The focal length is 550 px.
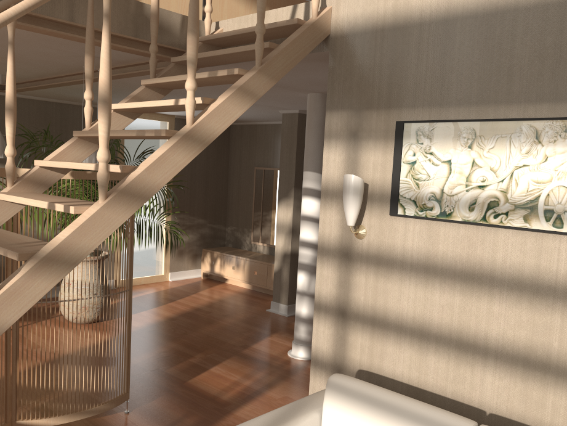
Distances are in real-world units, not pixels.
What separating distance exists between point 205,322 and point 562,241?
4.36 m

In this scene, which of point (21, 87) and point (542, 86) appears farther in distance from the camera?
point (21, 87)

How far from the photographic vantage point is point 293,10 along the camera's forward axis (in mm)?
3300

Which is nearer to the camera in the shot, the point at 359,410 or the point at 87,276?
the point at 359,410

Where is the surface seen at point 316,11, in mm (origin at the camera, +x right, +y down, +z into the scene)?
(184, -1114, 3039)

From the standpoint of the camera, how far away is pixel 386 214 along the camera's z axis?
114 inches

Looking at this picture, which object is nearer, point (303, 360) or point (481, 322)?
point (481, 322)

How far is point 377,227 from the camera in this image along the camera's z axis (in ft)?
9.62

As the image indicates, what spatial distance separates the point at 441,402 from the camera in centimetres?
270

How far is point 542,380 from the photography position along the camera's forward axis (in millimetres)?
2378

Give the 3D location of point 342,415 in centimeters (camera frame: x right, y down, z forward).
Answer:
(27, 94, 252)

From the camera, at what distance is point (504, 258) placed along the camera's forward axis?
2.48m

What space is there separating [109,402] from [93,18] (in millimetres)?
2365

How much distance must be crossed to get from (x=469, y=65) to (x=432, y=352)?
1.41 metres

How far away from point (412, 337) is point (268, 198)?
5.44 meters

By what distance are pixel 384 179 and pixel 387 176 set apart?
0.02 m

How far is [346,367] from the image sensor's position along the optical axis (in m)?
3.09

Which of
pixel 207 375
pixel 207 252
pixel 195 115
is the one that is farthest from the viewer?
pixel 207 252

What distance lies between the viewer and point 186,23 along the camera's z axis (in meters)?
3.67

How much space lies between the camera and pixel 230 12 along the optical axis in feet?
17.2

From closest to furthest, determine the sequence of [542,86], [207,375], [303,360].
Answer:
[542,86]
[207,375]
[303,360]

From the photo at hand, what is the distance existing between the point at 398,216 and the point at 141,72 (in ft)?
8.02

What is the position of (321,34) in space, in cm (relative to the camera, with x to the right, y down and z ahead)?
(21, -99, 306)
